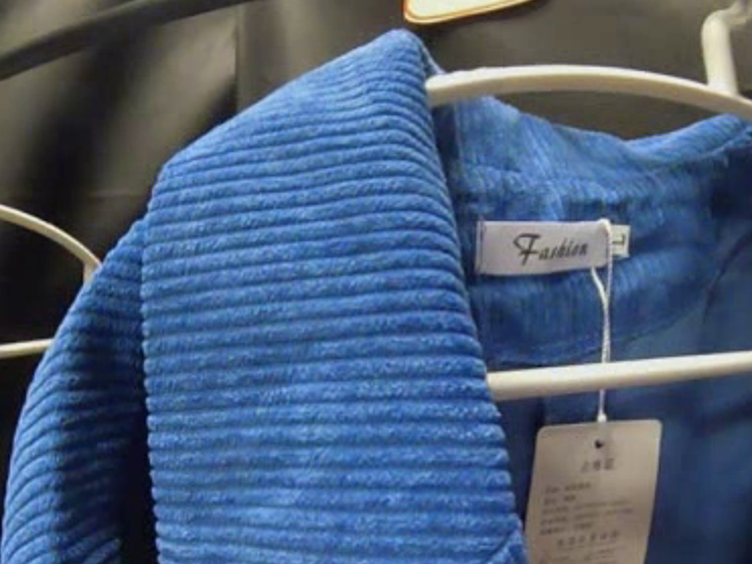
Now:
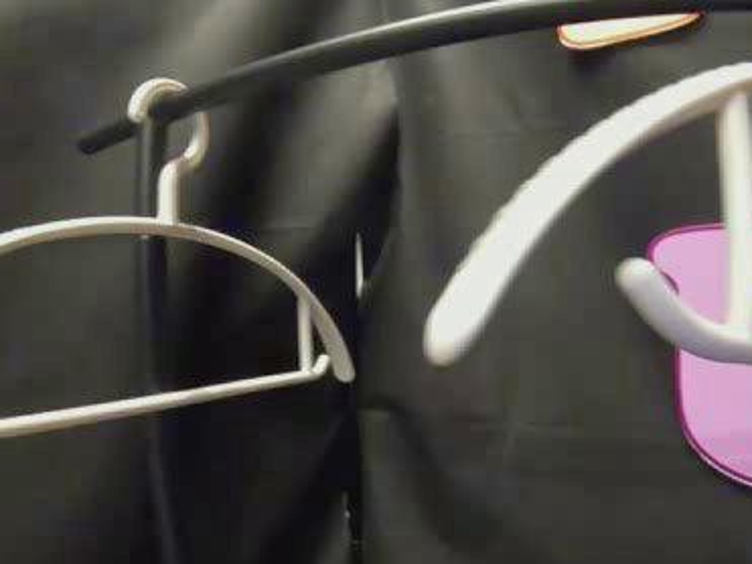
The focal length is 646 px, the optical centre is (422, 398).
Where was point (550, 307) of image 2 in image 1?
hidden
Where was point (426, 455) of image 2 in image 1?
hidden
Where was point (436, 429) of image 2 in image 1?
hidden
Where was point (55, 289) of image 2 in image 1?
out of view
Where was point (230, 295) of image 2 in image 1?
[47, 265]
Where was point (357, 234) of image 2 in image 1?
hidden
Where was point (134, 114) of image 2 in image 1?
out of view
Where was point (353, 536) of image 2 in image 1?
hidden
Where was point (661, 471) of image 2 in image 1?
hidden
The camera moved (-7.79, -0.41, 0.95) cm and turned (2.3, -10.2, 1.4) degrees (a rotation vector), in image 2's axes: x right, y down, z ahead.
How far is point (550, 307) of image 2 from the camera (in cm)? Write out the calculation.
Match in image 1: hidden, so can't triangulate
Depth ~ 65.1 cm
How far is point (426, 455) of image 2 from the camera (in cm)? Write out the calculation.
Match in image 1: hidden, so can't triangulate
Depth ~ 72.7 cm
